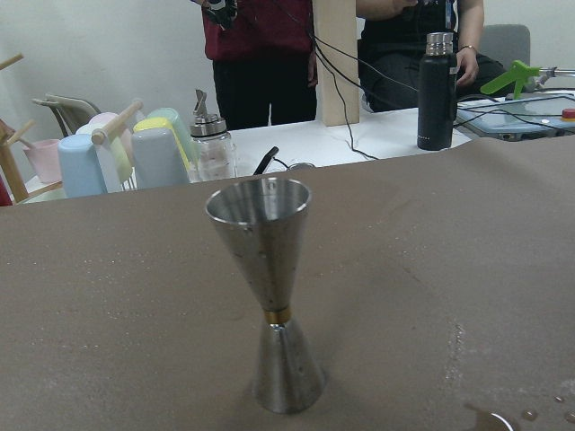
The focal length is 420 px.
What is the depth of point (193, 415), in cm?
22.4
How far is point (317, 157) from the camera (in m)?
0.911
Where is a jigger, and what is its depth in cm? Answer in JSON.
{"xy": [266, 241], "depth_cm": 17.2}
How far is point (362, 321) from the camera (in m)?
0.277
